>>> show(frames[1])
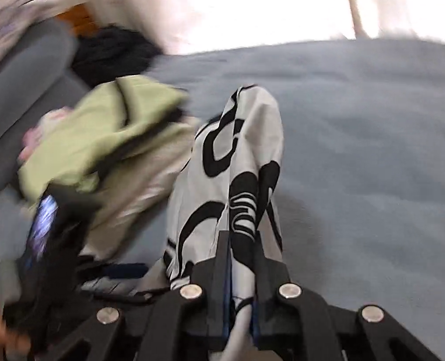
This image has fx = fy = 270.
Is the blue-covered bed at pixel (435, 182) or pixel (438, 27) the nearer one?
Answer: blue-covered bed at pixel (435, 182)
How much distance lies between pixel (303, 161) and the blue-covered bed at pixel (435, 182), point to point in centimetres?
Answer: 18.5
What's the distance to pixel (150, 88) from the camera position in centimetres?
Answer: 42.3
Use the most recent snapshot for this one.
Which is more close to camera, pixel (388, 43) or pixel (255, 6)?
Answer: pixel (388, 43)
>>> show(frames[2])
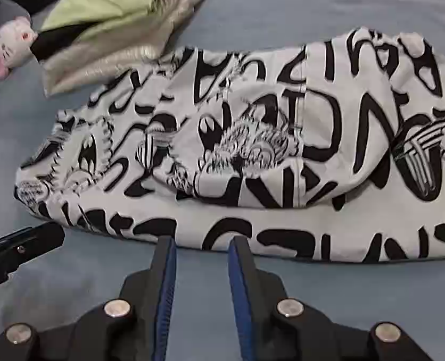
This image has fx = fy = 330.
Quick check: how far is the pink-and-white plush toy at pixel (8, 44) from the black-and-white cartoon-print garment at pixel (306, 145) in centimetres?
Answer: 87.6
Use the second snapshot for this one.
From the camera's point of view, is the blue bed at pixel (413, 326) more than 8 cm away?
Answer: yes
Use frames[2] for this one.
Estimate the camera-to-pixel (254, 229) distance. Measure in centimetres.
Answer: 26.8
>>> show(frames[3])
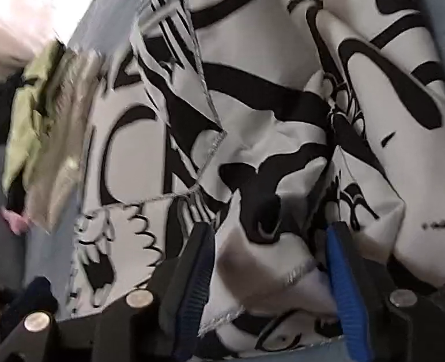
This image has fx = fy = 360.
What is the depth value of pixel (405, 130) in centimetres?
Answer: 10.9
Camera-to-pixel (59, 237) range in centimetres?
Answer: 61.0
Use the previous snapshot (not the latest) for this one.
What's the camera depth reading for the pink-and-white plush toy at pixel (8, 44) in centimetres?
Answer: 71.4
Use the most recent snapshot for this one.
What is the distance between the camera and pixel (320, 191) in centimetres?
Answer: 12.6
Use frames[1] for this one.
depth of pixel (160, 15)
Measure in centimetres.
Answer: 109.6
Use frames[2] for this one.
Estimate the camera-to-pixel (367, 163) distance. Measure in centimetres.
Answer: 26.7
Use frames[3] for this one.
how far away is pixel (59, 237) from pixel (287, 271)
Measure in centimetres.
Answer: 60.1
